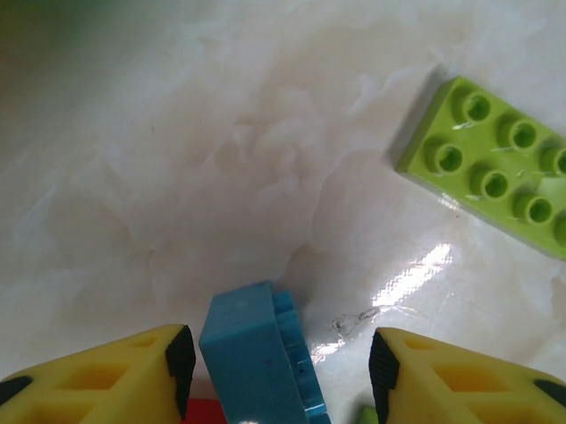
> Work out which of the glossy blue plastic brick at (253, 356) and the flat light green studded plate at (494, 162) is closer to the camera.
The glossy blue plastic brick.
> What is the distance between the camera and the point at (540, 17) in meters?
Around 0.111 m.
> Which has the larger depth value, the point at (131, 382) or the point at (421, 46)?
The point at (421, 46).
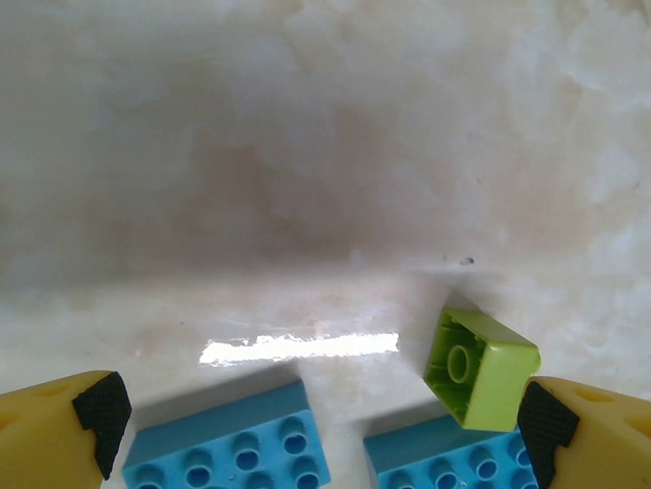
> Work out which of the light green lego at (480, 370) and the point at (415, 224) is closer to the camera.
The light green lego at (480, 370).
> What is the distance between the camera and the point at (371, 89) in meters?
Around 0.134 m.
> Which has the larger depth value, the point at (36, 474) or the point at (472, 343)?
The point at (472, 343).
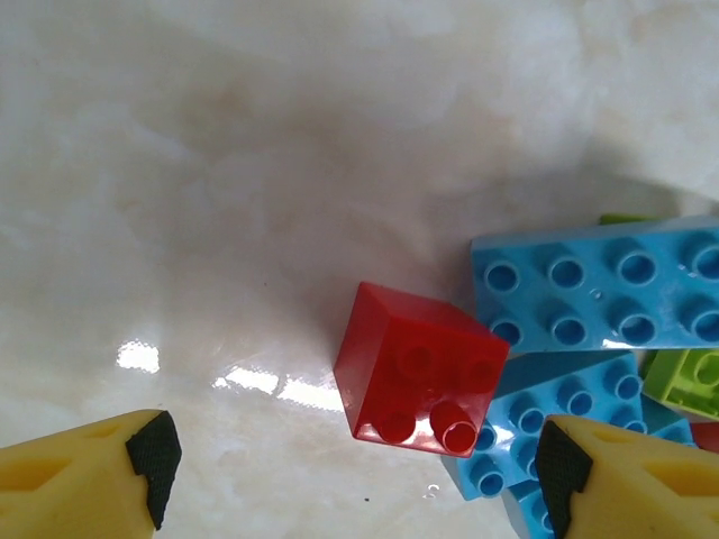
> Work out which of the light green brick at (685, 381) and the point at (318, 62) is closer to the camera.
The point at (318, 62).
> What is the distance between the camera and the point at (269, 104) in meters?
Around 0.123 m.
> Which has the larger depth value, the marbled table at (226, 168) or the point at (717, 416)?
The point at (717, 416).
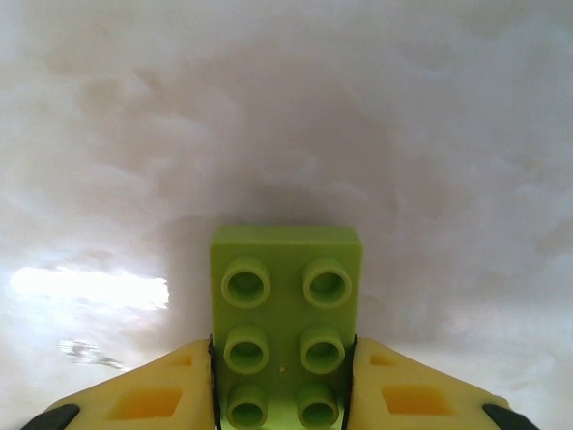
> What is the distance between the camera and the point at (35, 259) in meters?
Around 0.091 m.
